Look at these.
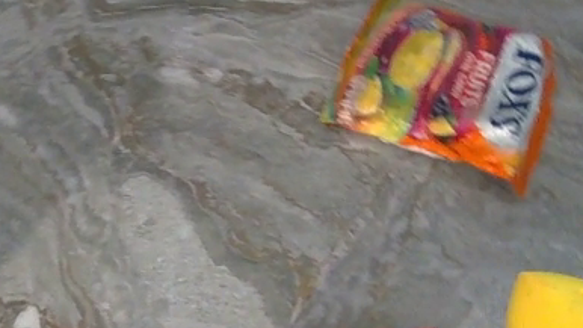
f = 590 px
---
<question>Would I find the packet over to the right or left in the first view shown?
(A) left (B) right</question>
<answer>(B) right</answer>
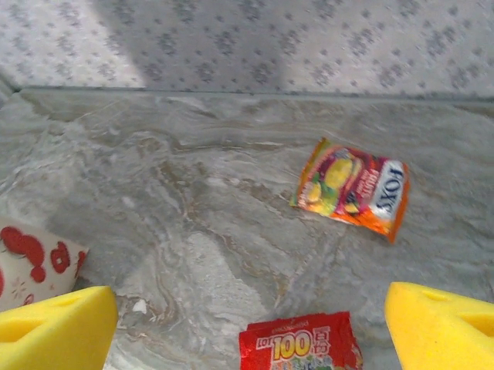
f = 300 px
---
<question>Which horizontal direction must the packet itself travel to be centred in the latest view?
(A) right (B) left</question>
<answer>(B) left</answer>
